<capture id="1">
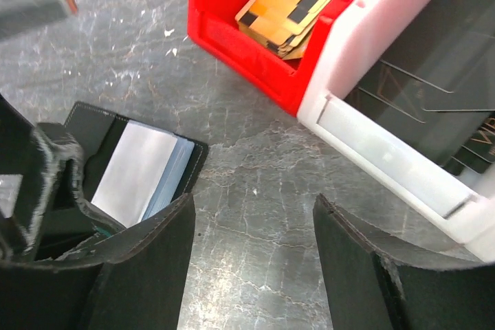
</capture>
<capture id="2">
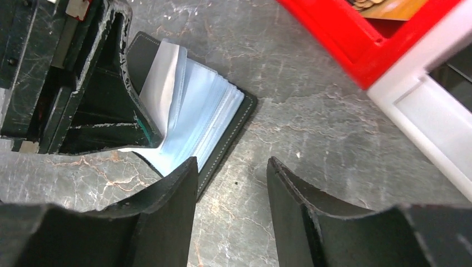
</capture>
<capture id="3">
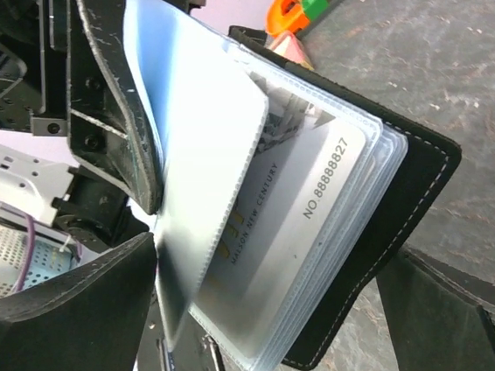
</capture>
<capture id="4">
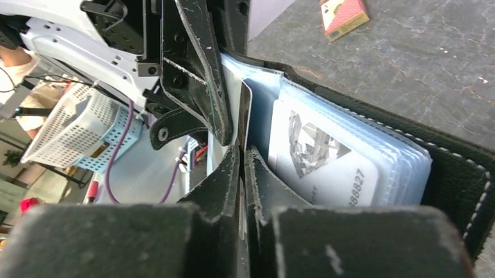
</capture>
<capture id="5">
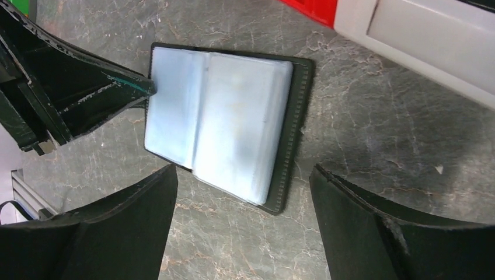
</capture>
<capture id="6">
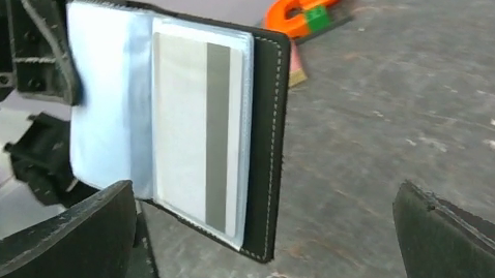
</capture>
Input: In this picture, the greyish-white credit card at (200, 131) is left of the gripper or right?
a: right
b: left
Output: b
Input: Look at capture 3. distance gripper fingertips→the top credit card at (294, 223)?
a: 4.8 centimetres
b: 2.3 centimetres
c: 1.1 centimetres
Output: a
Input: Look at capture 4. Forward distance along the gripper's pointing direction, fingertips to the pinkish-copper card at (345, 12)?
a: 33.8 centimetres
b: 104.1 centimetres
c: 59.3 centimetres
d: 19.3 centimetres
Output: a
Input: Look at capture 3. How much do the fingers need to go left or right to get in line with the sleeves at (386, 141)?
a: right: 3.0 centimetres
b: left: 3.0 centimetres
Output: a
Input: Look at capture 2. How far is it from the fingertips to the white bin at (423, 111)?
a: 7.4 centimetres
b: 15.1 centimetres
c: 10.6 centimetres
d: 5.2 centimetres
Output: c
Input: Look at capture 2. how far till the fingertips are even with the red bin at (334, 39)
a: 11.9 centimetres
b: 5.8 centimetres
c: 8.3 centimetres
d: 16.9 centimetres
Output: b
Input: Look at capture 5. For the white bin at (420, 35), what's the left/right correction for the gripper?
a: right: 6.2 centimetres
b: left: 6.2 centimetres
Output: a
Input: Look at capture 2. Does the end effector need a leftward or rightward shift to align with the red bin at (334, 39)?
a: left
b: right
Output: b
